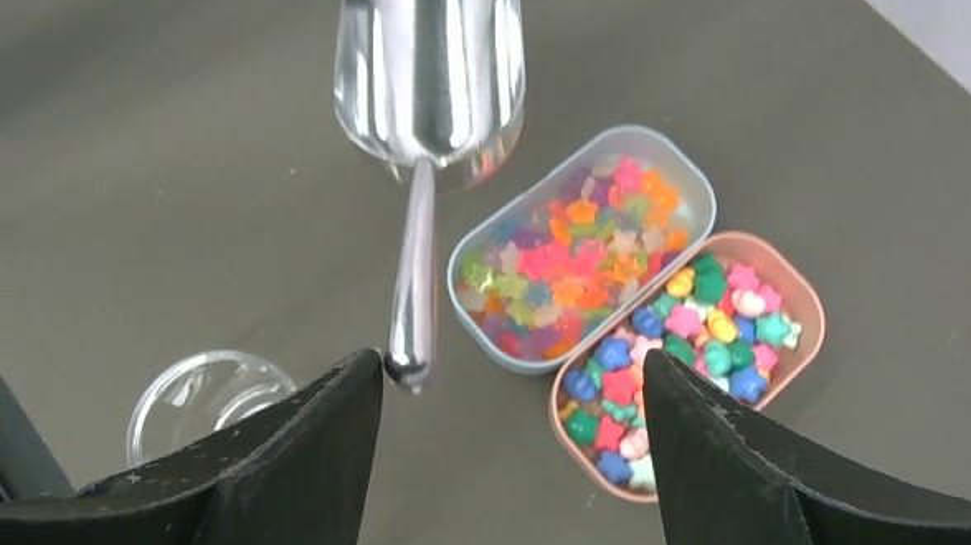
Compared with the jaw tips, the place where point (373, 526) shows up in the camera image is lower.
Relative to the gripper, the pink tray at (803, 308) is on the right.
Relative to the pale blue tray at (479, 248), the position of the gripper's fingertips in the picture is lower.
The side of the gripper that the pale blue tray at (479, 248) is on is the left.
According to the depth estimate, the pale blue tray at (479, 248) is 17.2in from the camera.
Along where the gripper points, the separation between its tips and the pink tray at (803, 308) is 7.1in.
